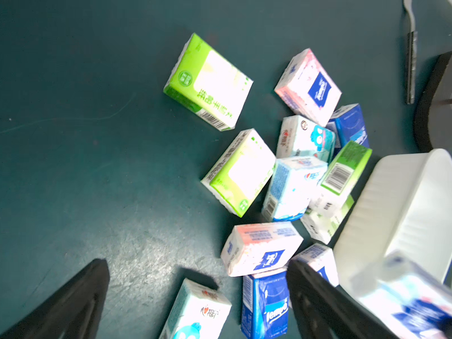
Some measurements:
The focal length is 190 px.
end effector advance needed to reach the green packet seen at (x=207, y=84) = 4.8 inches
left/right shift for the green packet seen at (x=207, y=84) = right by 0.3 inches
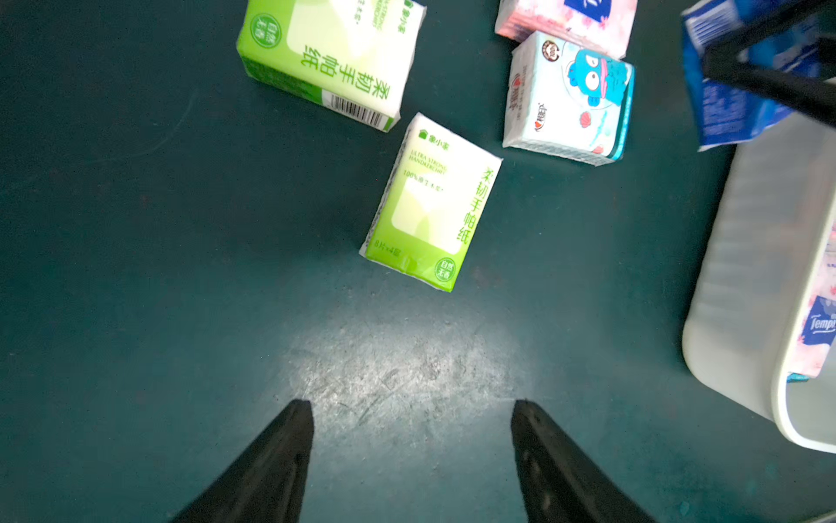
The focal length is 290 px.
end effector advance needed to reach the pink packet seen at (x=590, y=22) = 5.1 inches
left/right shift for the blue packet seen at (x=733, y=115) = right by 6.3 inches
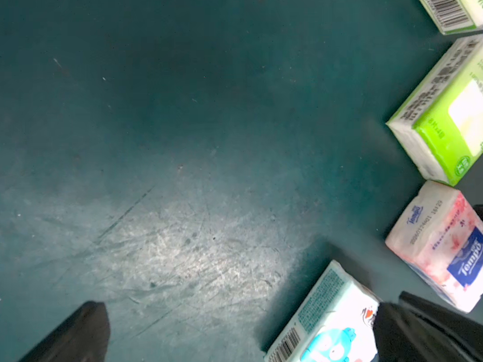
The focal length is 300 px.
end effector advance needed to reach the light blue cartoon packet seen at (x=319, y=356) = 1.7 inches
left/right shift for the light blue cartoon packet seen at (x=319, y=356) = right by 1.7 inches
